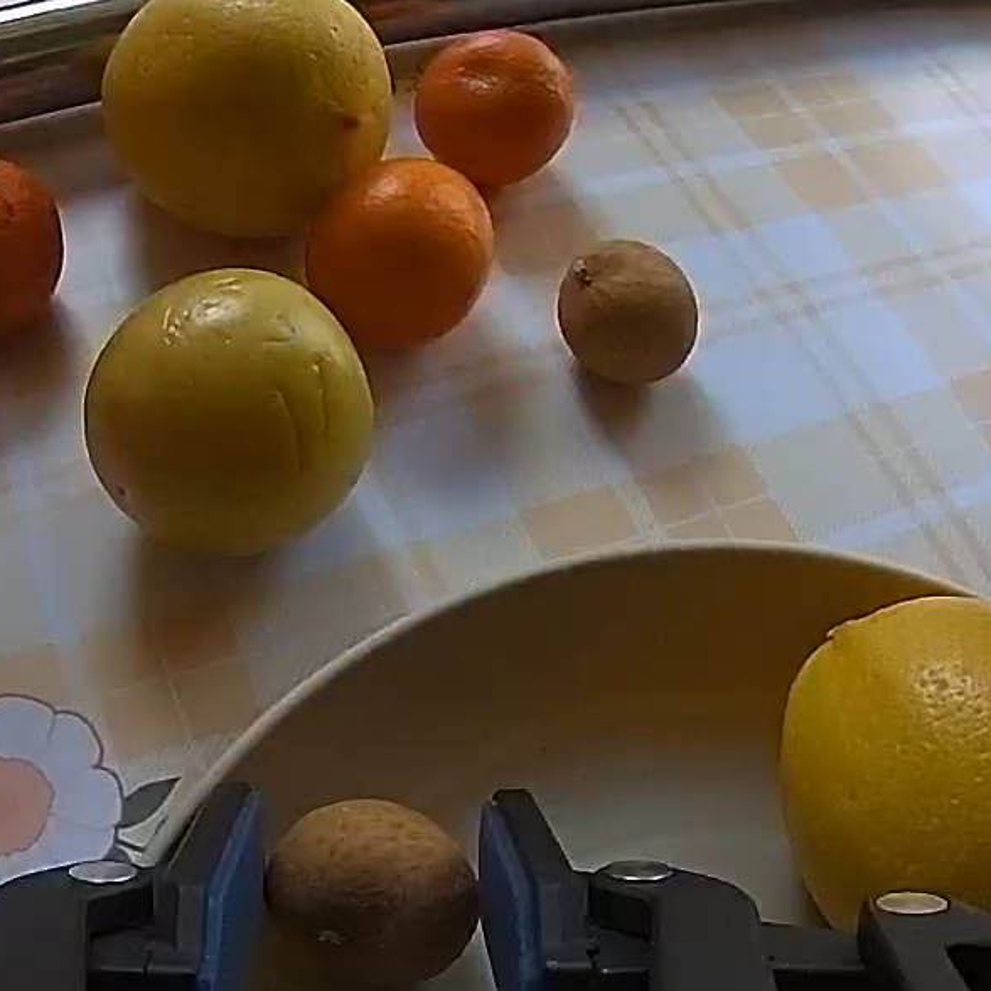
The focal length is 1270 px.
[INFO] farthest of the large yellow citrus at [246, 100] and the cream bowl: the large yellow citrus
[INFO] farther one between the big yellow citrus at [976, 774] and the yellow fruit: the yellow fruit
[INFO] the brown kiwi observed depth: 15.6 cm
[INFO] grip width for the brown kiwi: 2.3 cm
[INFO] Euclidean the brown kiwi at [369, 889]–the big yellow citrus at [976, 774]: 8.0 cm
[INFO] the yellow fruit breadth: 4.6 cm
